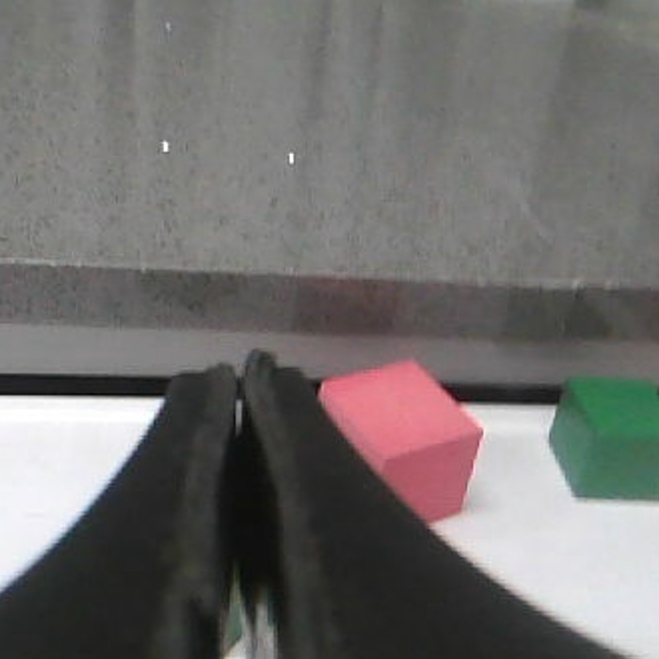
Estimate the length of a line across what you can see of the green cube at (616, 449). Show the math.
Real span ≈ 6.4 cm
Endpoints: (614, 498), (619, 381)
Span in pixels = √((619 - 614)² + (498 - 381)²) = 117 px
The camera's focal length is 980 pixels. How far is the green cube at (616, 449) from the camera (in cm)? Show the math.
Distance from the camera = focal length × real span / span in pixels = 980 × 6.4 / 117 = 53.6 cm
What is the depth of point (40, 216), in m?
0.563
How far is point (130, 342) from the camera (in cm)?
56.6
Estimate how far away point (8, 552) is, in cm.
47.3
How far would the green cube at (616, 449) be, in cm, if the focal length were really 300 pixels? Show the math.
Distance from the camera = focal length × real span / span in pixels = 300 × 6.4 / 117 = 16.4 cm
